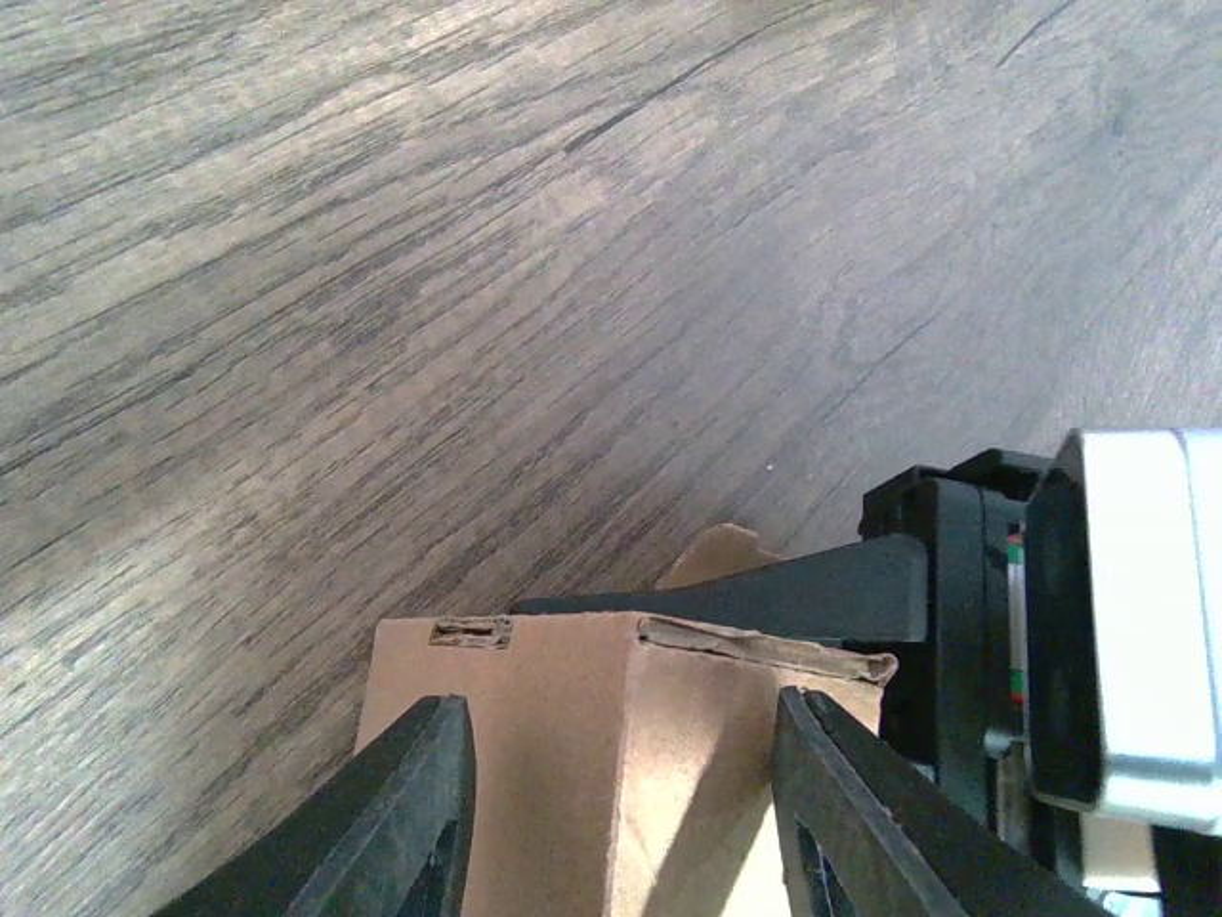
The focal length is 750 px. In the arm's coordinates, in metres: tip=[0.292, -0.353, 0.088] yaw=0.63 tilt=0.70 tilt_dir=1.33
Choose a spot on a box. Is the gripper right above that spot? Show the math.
Box: at (621, 725)
Where the gripper would land: (623, 737)
Gap right in the image ≈ -0.007 m
Gap up in the image ≈ 0.007 m
Image right, in the arm's axes = (cos(yaw), sin(yaw)) = (cos(0.63), sin(0.63)) = (0.808, 0.589)
Image up, in the arm's axes = (-sin(yaw), cos(yaw)) = (-0.589, 0.808)
Move = gap right × image right + gap up × image up = -0.007 × (0.808, 0.589) + 0.007 × (-0.589, 0.808) = (-0.010, 0.002) m
Target = tip + move = (0.292, -0.353) + (-0.010, 0.002) = (0.282, -0.351) m
Length of the move = √((-0.010)² + 0.002²) = 0.010 m
Lined up (within 0.02 m)? 0.010 < 0.02, so yes
